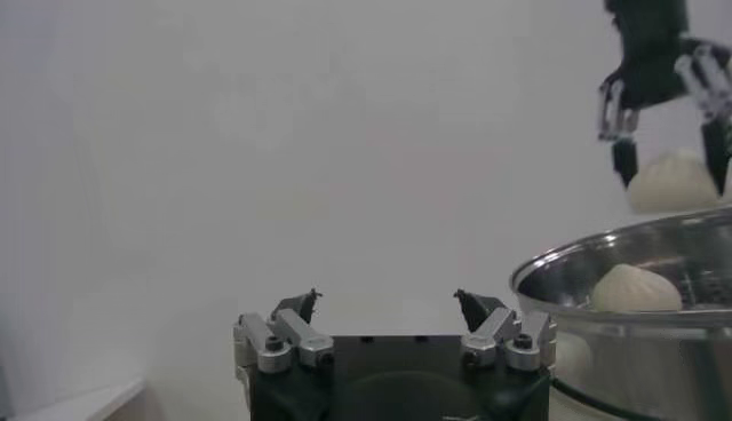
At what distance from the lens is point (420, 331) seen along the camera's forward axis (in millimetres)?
681

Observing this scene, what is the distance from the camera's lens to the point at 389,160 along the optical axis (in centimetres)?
67.8

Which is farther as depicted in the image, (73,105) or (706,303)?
(73,105)

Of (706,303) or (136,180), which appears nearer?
(706,303)

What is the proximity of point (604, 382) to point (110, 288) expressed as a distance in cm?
77.7

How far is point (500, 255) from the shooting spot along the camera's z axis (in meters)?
0.67

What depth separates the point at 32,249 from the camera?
692 mm

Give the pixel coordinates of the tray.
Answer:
(635, 288)

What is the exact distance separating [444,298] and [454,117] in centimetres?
32.4

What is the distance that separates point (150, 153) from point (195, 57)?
194 millimetres

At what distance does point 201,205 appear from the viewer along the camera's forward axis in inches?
27.08

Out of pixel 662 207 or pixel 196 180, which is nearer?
pixel 662 207

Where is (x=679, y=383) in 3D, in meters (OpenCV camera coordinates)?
(0.174, 0.095, 0.208)

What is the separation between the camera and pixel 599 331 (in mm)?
237

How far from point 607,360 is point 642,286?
171 mm

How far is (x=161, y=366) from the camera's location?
2.274ft

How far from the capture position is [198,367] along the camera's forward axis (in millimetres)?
692

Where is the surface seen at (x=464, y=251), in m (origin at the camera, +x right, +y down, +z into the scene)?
(0.174, 0.070, 0.676)
